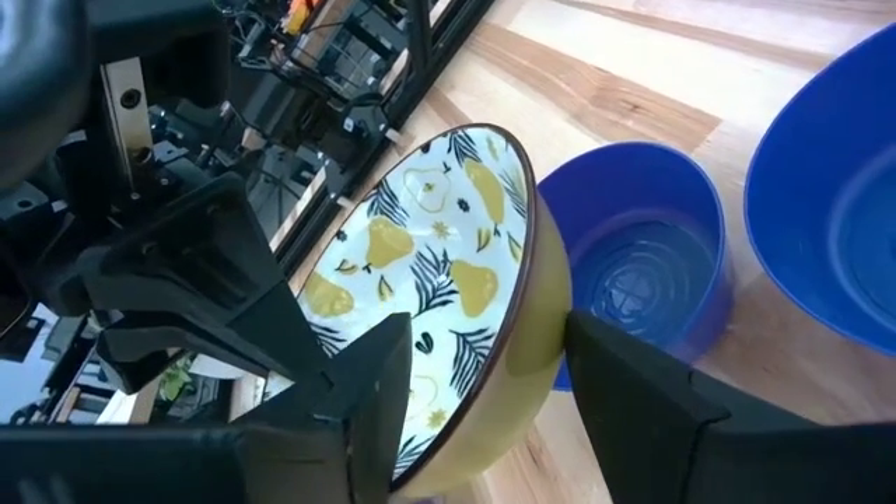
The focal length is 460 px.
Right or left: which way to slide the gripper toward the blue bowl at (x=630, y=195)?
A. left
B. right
B
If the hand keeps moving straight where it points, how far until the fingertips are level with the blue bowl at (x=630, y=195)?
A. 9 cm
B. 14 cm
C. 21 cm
B
